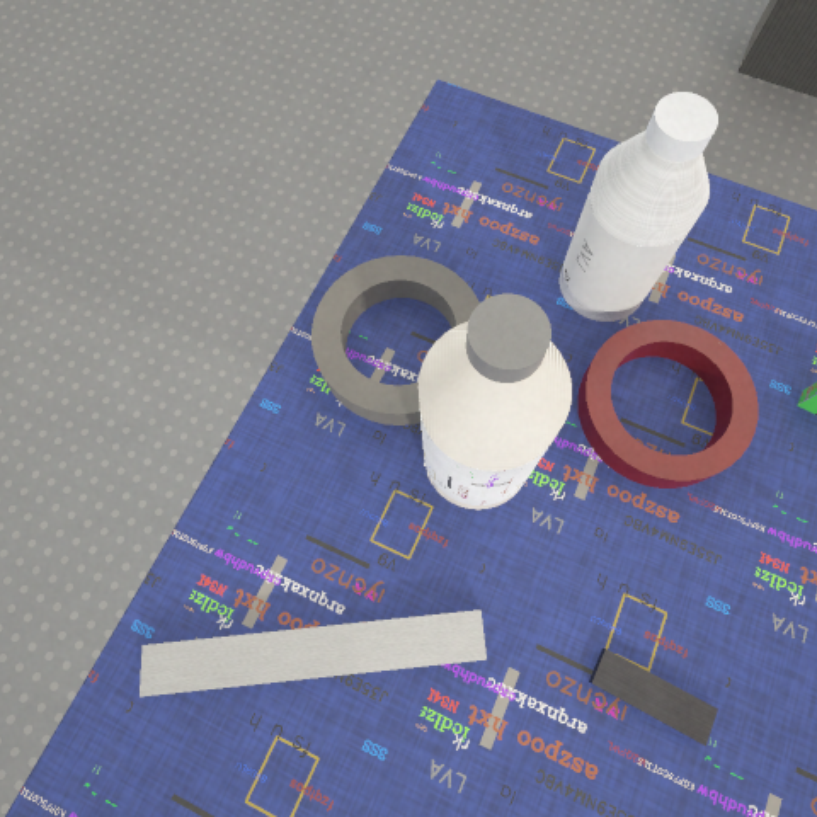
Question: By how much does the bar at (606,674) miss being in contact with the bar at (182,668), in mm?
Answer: 60

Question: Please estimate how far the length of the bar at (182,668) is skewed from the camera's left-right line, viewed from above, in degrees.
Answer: 5

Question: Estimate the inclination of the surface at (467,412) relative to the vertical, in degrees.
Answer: 30

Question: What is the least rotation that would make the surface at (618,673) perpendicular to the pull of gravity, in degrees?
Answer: 0

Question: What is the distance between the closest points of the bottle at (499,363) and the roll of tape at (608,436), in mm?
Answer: 38

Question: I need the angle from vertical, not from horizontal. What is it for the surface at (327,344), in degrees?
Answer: 90

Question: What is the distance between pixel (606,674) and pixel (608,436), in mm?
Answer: 137

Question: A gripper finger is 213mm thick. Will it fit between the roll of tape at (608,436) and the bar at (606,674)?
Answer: no

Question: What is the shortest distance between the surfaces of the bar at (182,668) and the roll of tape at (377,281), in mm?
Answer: 119

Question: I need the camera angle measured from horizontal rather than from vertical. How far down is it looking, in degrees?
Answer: 71

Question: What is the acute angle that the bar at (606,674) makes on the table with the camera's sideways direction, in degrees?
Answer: 28

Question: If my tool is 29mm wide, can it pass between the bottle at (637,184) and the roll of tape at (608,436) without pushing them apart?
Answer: no

